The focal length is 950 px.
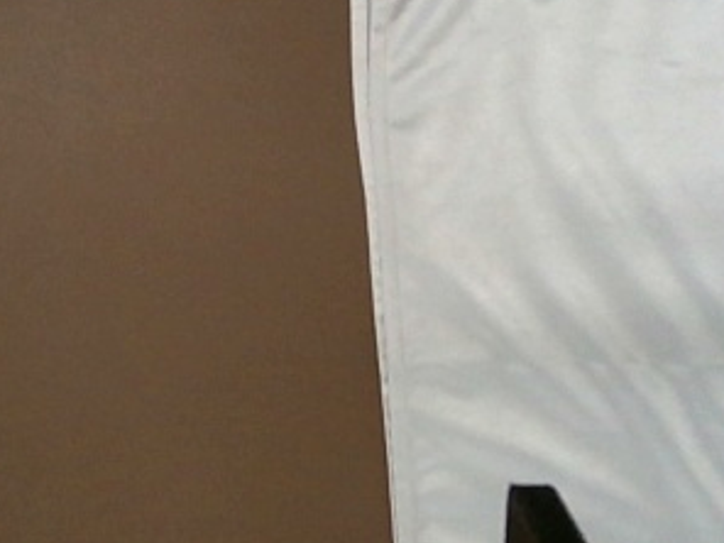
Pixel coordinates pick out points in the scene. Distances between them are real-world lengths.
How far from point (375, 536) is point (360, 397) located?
9.2 cm

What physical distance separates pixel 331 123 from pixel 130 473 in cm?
26.2

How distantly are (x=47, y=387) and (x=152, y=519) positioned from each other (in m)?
0.110

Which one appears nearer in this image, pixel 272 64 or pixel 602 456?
pixel 272 64

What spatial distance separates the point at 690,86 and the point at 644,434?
8.70 inches

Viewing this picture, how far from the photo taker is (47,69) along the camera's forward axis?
58.3 centimetres

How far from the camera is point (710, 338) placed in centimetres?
62.0

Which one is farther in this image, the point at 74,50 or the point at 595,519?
the point at 595,519

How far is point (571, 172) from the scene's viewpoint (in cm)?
60.2

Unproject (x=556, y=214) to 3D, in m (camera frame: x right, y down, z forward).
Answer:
(0.121, -0.037, 0.605)

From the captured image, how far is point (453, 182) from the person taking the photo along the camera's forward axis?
0.601 meters

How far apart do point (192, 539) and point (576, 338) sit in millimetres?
280

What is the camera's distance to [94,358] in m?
0.613

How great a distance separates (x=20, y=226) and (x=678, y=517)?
1.512 ft

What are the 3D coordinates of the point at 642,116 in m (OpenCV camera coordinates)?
(0.174, -0.098, 0.597)

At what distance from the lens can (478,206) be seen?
1.980ft

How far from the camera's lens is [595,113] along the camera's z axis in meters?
0.596

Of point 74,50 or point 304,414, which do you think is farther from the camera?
point 304,414

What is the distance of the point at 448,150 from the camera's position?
1.960 feet

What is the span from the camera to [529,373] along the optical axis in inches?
24.45

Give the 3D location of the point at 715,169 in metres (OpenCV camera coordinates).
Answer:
(0.219, -0.064, 0.604)
